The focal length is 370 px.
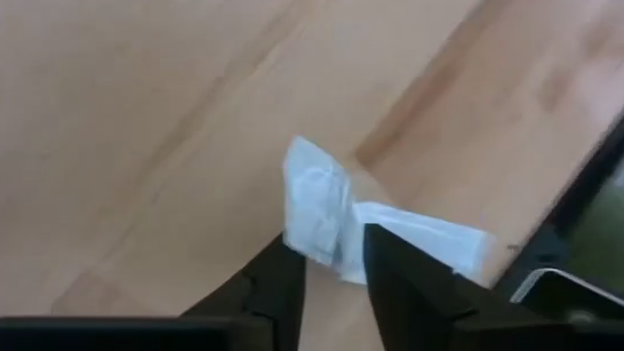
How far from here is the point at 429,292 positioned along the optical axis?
66 millimetres

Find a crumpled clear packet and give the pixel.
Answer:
(320, 213)

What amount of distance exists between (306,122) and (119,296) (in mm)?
70

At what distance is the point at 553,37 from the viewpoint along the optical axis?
0.470 ft

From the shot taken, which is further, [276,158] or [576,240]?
[576,240]

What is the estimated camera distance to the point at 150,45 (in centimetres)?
8.6

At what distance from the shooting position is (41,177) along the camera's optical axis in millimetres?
83

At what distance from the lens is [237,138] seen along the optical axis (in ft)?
0.329

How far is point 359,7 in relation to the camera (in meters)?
0.107

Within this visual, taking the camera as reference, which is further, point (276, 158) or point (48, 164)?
point (276, 158)

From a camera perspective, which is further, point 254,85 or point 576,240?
point 576,240

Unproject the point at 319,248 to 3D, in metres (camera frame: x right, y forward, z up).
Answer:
(0.002, 0.108, -0.021)

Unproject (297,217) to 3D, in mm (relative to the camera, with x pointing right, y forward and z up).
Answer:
(-4, 106, -12)

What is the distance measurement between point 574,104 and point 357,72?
0.108 metres

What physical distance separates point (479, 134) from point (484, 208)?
0.031 metres

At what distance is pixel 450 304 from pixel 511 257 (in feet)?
0.400

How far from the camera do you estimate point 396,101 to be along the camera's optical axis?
120mm

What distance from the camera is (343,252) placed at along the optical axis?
4.66 inches
